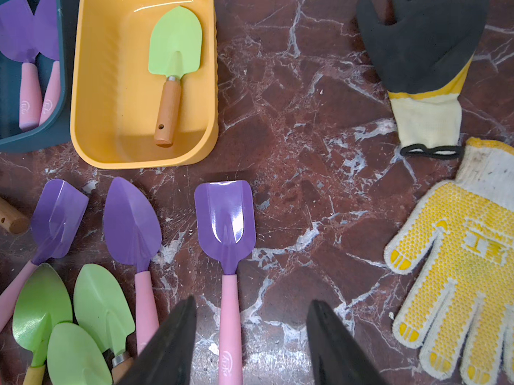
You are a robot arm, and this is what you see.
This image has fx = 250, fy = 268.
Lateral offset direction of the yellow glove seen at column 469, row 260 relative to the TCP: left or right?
Right.
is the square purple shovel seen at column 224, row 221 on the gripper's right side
No.
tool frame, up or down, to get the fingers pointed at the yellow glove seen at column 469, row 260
Down.
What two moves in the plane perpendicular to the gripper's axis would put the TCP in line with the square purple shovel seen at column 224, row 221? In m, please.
Left: 0.032 metres, down: 0.097 metres.
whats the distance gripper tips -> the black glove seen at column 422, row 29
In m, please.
0.338 metres.
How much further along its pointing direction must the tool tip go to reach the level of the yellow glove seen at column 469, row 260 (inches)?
5.3 inches.
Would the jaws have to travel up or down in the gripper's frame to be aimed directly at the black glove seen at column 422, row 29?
Up.
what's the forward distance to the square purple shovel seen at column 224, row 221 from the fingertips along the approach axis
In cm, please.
17.6 centimetres.
